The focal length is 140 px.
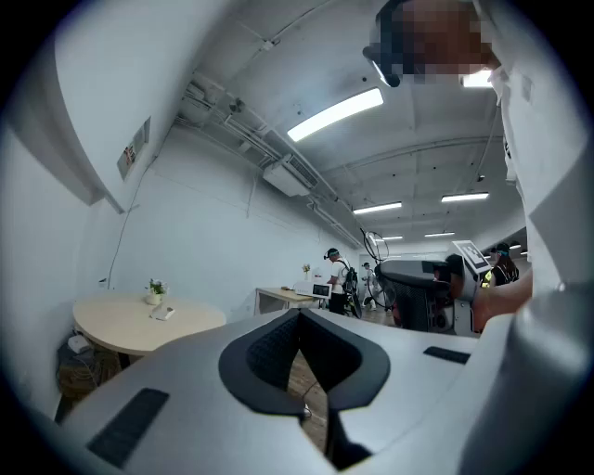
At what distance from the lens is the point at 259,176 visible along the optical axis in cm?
278.3

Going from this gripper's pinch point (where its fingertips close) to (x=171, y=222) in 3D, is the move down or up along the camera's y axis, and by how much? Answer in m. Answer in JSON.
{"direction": "up", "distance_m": 0.299}

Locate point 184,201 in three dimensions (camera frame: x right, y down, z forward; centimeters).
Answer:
(-164.1, -55.7, 165.5)

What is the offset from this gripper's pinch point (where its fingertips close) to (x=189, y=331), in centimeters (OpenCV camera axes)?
(-54.7, 40.6, 40.8)

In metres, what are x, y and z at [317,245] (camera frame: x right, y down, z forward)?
(0.689, 0.180, 4.690)

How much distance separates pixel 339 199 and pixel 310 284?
2211 millimetres

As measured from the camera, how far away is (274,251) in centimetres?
307.5

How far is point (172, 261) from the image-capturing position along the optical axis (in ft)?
4.912

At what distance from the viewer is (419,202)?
14.142ft

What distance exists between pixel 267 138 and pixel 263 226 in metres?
1.744

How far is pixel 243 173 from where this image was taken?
247.1 cm

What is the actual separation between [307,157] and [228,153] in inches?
64.03

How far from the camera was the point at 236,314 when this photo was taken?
2185mm

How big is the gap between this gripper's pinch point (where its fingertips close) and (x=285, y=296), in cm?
215.1

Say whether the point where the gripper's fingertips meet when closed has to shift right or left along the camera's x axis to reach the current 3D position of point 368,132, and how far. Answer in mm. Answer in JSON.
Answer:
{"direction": "right", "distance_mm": 1274}

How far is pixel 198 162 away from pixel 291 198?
2.381 metres

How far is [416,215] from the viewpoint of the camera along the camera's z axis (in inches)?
208.34

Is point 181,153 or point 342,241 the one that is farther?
point 342,241

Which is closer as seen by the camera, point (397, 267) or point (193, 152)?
point (397, 267)

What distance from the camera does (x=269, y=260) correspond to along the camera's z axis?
2934 millimetres

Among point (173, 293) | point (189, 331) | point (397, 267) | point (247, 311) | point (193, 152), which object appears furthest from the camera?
point (247, 311)

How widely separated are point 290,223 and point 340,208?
8.455 feet

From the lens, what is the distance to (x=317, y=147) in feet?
8.265

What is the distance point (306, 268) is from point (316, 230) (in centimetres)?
227.1

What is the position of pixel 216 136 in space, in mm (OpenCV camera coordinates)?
(-1396, -1789, 1881)

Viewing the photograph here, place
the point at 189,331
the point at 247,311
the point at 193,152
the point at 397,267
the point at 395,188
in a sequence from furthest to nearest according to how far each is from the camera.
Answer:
the point at 395,188 > the point at 247,311 > the point at 193,152 > the point at 189,331 > the point at 397,267

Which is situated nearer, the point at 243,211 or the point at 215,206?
the point at 215,206
